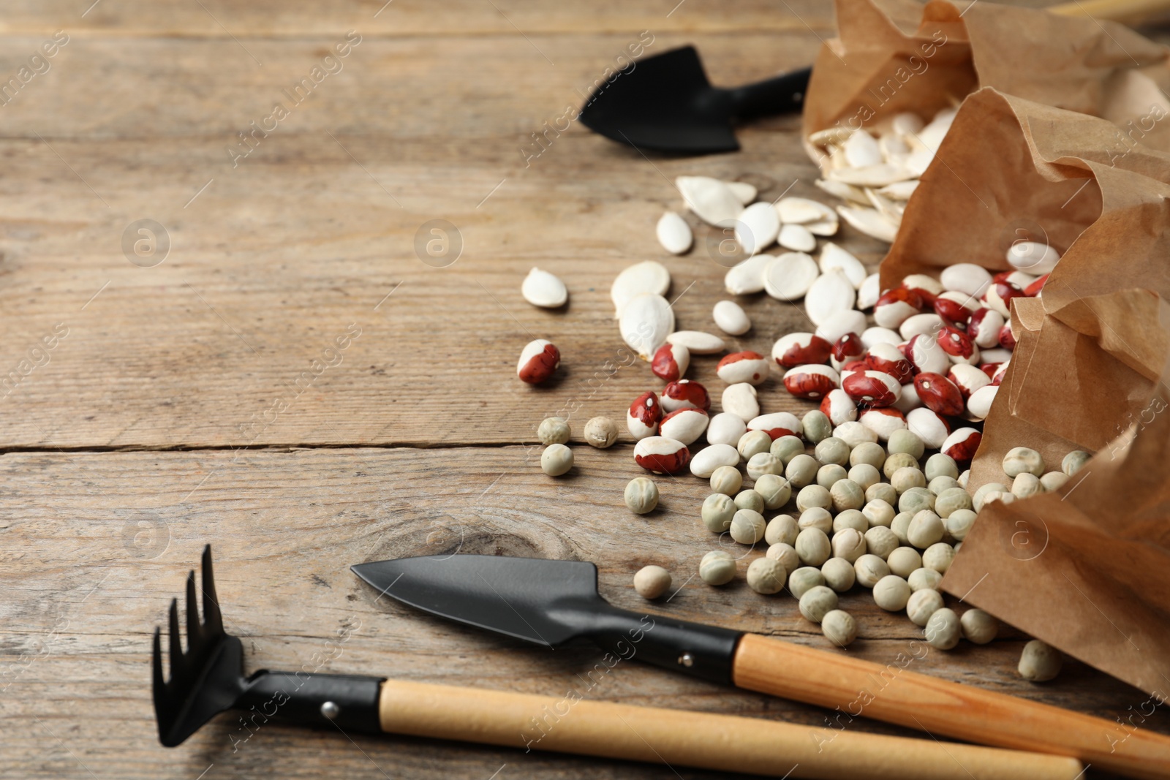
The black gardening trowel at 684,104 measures 1.4 inches across.
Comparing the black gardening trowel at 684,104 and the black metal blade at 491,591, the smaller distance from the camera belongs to the black metal blade.
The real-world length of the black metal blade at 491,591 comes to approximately 2.2 inches.
